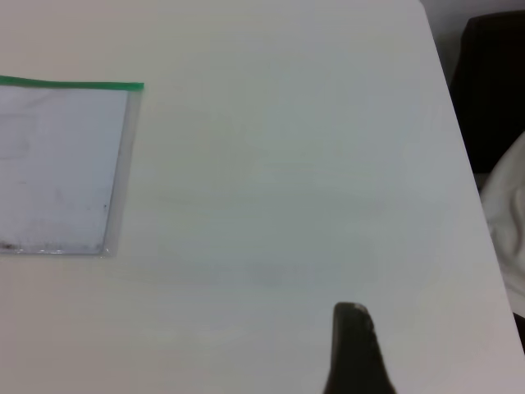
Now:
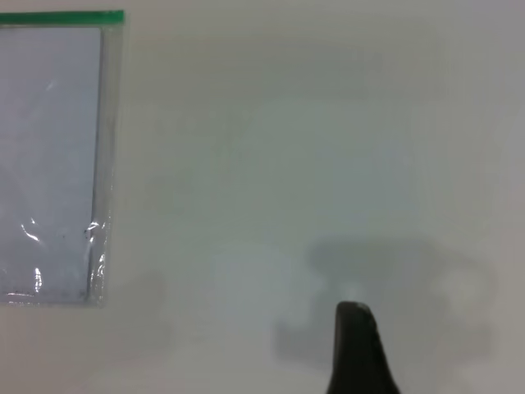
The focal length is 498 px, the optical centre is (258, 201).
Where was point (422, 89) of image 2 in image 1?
[339, 131]
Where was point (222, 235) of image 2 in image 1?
[206, 211]
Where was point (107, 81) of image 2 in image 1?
[129, 120]
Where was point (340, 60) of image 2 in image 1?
[286, 114]
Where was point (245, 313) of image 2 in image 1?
[222, 261]
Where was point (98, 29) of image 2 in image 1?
[126, 91]
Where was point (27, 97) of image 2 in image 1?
[71, 126]
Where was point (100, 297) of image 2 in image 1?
[112, 250]
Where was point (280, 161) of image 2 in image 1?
[247, 168]
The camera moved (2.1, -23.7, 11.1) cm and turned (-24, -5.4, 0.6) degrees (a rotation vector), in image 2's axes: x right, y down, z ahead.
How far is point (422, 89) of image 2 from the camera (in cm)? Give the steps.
In image 1: (339, 131)
Lens distortion: small
Corrected for the turn = (339, 131) rotated by (24, 5.4, -0.6) degrees = (405, -116)
Shift in y = -116 − 89 = -205 px
Pixels from centre = -116 − 201 = -317 px
Depth = (focal length × move down − pixels from centre × move ahead) / shift = (498 × (-23.7) − (-317) × 11.1) / (-205) = (-11802.6 − (-3518.7)) / (-205) = -8283.9 / (-205) = 40.4 cm
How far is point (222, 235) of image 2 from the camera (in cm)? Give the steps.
In image 1: (206, 211)
Lens distortion: small
Corrected for the turn = (206, 211) rotated by (24, 5.4, -0.6) degrees = (250, -8)
Shift in y = -8 − 235 = -243 px
Pixels from centre = -8 − 201 = -209 px
Depth = (focal length × move down − pixels from centre × move ahead) / shift = (498 × (-23.7) − (-209) × 11.1) / (-243) = (-11802.6 − (-2319.9)) / (-243) = -9482.7 / (-243) = 39.0 cm
